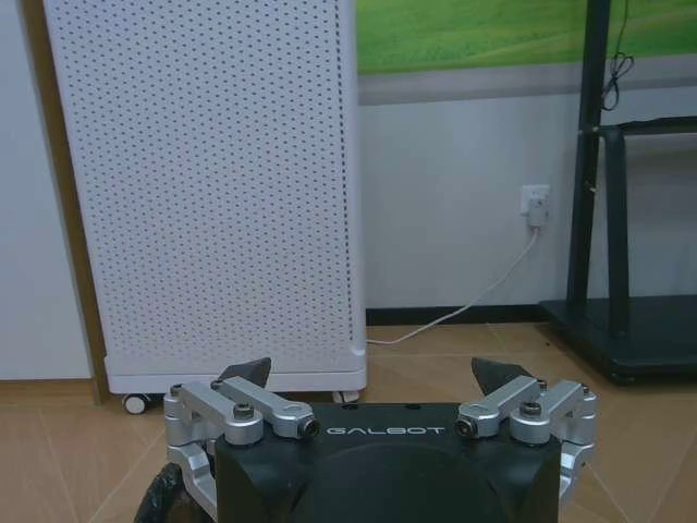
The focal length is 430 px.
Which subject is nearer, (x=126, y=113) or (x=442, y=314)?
(x=126, y=113)

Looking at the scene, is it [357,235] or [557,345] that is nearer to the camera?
[357,235]

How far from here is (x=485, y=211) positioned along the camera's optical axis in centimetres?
133.0

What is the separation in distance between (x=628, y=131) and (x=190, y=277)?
107.5 centimetres

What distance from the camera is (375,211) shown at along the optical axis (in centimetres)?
135.0

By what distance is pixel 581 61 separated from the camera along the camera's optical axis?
3.998 feet

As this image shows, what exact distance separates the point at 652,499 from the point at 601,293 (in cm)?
81.8

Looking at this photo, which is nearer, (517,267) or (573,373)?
(573,373)

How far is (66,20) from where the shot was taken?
2.558 ft

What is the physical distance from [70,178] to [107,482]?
1.999ft

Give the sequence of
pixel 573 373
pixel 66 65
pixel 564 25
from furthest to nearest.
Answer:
pixel 564 25, pixel 573 373, pixel 66 65

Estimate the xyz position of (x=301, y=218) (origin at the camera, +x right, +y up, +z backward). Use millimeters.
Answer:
(-94, 94, -832)

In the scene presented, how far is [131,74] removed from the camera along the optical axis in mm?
796

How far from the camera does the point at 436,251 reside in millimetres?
1367

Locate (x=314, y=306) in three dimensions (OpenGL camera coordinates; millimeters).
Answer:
(-71, -81, -869)

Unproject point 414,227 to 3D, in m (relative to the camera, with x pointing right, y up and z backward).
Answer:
(0.205, 0.125, -1.354)

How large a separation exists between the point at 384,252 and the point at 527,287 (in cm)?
47.3

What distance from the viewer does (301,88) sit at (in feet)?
2.563

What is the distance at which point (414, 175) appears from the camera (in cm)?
131.8

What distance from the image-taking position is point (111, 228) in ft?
2.838

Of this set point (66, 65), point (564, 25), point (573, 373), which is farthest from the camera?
point (564, 25)

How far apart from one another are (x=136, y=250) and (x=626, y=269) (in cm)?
111.5

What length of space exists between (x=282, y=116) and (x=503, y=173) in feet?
2.561
